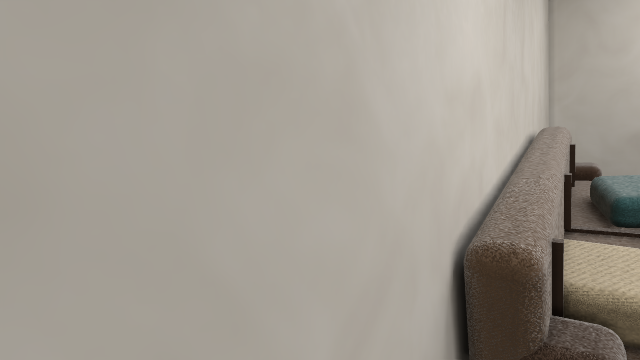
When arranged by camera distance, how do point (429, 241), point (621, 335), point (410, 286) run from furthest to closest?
point (621, 335)
point (429, 241)
point (410, 286)

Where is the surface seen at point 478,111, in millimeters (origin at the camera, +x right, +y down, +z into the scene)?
(582, -251, 1325)

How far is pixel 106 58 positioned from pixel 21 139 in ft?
0.294

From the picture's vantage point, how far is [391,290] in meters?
0.744

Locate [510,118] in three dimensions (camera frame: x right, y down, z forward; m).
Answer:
(1.001, -0.323, 1.898)

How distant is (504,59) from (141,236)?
73.26 inches

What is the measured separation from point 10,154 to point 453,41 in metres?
1.087

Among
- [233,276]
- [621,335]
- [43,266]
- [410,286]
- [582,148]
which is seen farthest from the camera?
[582,148]

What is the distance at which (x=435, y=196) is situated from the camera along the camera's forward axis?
95.6 cm

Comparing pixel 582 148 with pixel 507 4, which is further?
pixel 582 148

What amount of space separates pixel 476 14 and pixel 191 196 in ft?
4.234

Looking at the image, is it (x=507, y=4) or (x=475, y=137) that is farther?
(x=507, y=4)

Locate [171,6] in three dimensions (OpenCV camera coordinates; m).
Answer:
(-0.140, -0.163, 0.340)

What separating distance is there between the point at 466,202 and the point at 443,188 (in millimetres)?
254

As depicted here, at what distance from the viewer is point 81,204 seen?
0.282 m

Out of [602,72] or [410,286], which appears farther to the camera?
[602,72]

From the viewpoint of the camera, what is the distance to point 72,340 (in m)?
0.278

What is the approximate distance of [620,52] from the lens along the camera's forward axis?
3.422 metres

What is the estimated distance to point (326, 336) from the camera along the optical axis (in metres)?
0.557

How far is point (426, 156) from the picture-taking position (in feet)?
2.940

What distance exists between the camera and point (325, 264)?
1.808ft

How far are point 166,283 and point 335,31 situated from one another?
431mm

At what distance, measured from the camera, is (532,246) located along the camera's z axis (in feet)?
3.314
